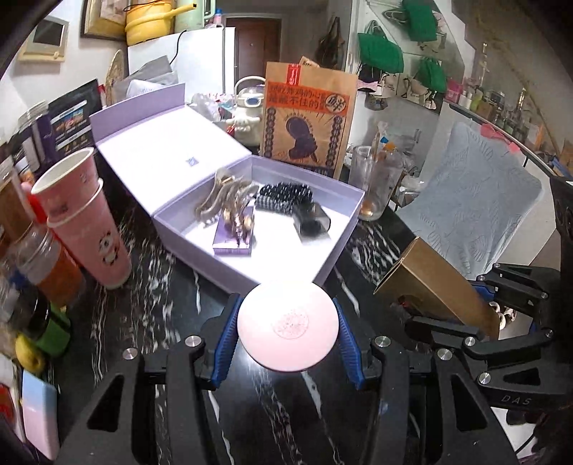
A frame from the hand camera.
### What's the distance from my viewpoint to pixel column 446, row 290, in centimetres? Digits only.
10.8

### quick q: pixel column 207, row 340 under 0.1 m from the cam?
yep

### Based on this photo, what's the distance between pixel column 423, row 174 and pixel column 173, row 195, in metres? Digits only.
1.837

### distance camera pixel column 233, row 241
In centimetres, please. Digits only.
28.5

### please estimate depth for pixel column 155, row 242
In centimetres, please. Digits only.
30.0

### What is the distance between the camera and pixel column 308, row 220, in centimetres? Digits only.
29.7

